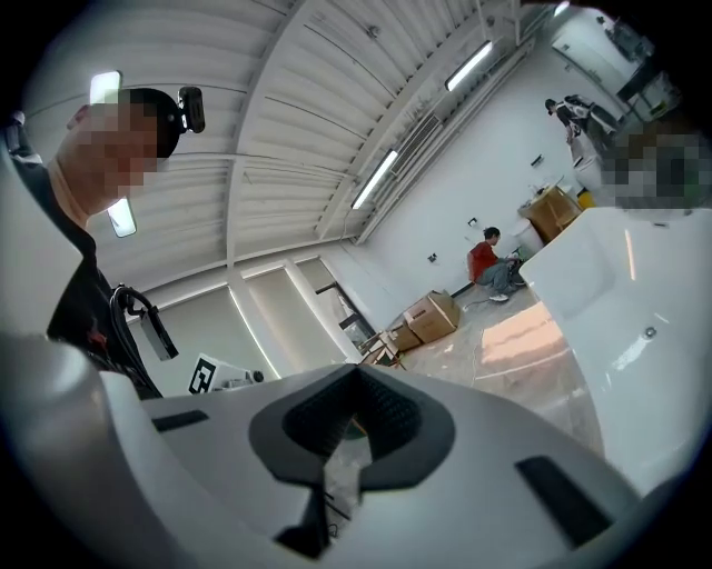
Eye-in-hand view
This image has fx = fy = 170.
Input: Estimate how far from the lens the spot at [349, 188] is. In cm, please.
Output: About 236.2cm.
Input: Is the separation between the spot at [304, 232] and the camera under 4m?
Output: Yes
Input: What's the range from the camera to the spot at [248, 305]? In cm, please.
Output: The depth is 200.9cm.
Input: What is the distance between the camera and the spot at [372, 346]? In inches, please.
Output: Close to 99.8in.
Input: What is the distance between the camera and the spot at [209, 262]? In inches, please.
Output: It's 69.1in away.
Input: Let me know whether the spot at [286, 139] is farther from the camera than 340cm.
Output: No
